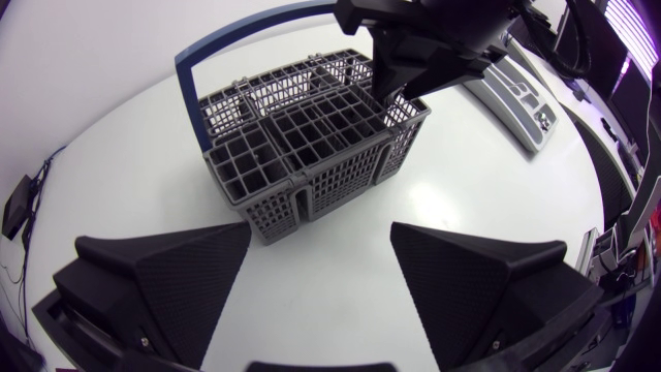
- measured depth of the basket at pixel column 311, row 146: 18.9 cm.
- distance between the basket at pixel column 311, row 146 and pixel column 159, row 206: 25.9 cm.
- pixel column 166, row 189/pixel column 264, row 337 farther from lens: Pixel column 166, row 189.
- pixel column 288, row 49 depth value: 51.2 cm.
- camera range to pixel column 313, row 248: 26.2 cm.
- pixel column 382, row 169 distance to camera: 27.1 cm.
